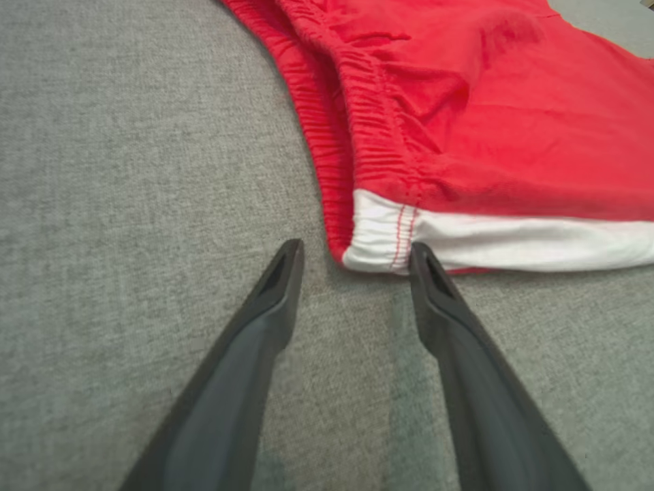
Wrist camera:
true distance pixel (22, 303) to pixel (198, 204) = 5 centimetres
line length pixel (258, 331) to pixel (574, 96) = 20 centimetres
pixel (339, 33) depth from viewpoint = 14 centimetres
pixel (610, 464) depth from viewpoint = 9 centimetres
